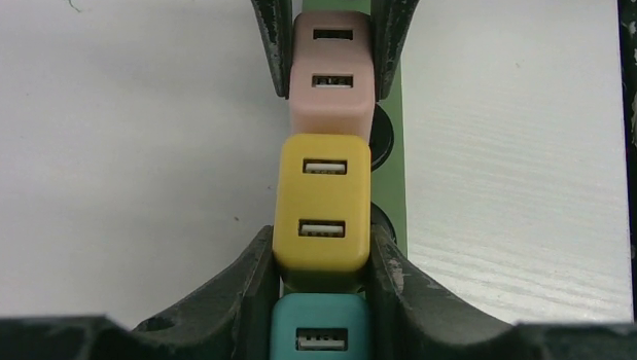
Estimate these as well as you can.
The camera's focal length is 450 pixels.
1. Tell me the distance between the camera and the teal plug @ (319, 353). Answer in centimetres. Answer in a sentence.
That's 10.3 cm.
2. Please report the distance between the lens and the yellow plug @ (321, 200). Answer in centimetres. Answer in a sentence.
It's about 11.9 cm away.
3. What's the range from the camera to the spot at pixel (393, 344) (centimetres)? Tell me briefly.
Approximately 7.3 cm.
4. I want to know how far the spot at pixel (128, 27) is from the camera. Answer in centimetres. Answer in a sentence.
I'd estimate 25.4 cm.
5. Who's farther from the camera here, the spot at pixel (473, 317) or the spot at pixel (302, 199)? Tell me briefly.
Looks like the spot at pixel (302, 199).
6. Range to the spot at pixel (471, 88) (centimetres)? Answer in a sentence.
It's roughly 22.3 cm from the lens.
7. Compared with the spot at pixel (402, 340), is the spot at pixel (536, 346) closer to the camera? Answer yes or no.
Yes
